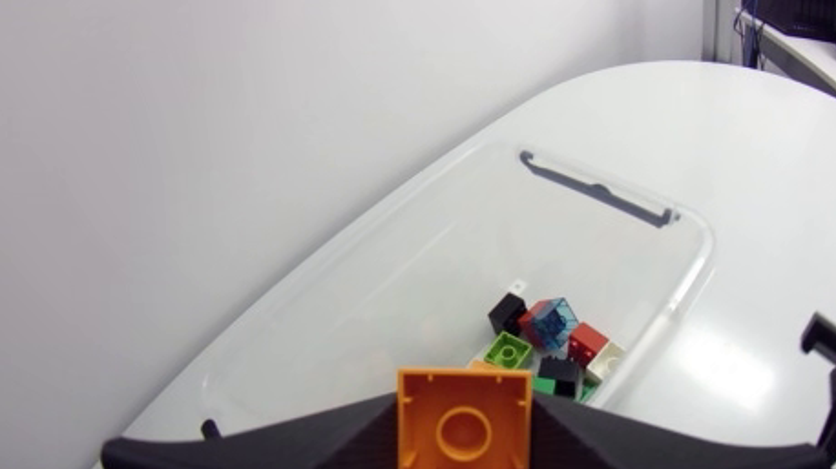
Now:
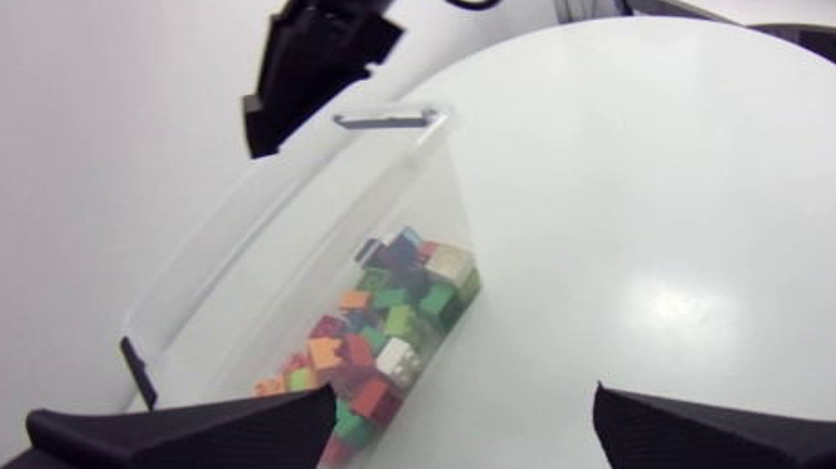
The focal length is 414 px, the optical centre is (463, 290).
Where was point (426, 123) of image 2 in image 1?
[665, 223]
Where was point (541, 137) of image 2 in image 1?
[696, 207]
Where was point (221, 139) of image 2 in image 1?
[329, 105]
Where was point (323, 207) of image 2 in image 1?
[474, 252]
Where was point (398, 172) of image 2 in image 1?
[663, 324]
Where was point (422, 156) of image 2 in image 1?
[684, 299]
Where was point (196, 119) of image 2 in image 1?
[303, 76]
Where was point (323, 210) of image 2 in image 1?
[473, 257]
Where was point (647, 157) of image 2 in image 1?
[798, 270]
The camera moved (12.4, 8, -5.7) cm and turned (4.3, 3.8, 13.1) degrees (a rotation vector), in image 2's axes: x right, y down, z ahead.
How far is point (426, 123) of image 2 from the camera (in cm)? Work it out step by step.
Same point in image 1: (665, 223)
Lens distortion: too large to triangulate
Depth by eye ≈ 30.2 cm
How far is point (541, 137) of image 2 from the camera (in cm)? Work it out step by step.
Same point in image 1: (696, 207)
Lens distortion: too large to triangulate
Depth by eye ≈ 52.8 cm
